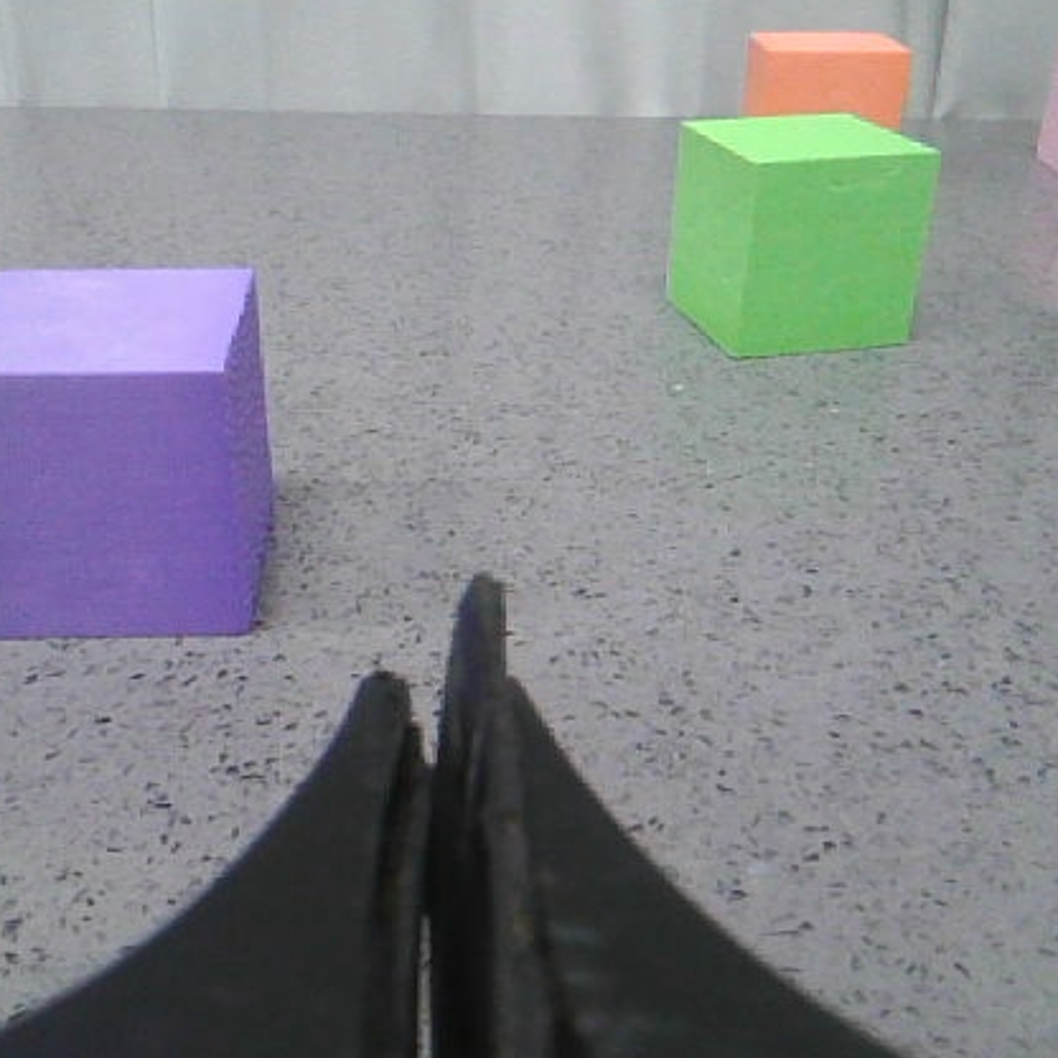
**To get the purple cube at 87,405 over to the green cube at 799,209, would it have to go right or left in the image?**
right

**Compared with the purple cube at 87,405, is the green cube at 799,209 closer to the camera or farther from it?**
farther

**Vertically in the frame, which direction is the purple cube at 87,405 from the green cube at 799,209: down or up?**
down

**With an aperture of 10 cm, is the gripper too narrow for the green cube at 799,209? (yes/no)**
no

